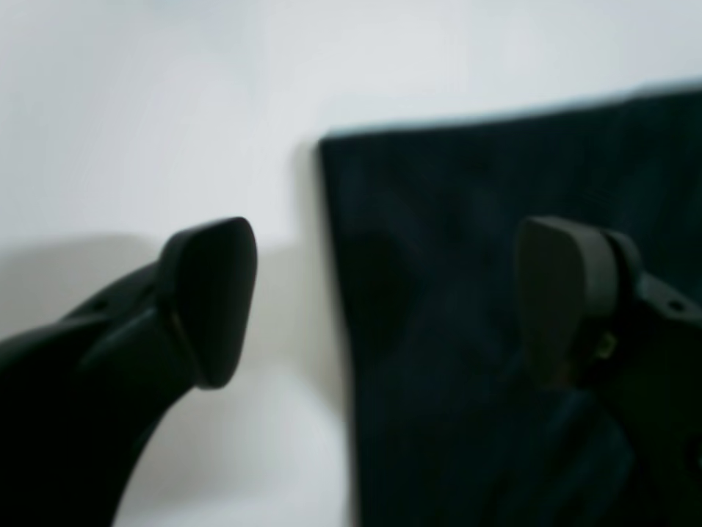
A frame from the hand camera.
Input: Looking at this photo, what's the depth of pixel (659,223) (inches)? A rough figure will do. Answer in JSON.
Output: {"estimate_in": 6}
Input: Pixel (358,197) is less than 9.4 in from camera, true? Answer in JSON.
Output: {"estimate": true}
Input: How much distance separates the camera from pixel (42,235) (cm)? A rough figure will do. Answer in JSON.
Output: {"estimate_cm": 15}
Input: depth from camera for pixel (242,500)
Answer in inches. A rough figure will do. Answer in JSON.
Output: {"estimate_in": 6}
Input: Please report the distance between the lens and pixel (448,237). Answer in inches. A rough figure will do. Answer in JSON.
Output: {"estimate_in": 6}
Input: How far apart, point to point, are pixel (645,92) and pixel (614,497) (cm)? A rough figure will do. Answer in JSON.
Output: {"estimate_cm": 16}
